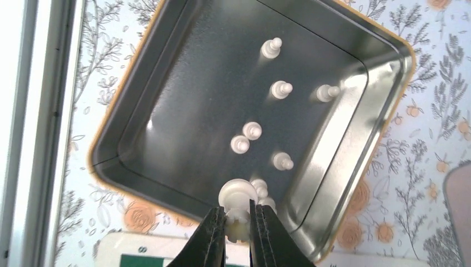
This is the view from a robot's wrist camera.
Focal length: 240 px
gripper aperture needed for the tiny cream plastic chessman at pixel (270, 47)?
I'd estimate 16 mm.
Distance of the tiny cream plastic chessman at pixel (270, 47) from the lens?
It's roughly 202 mm from the lens.
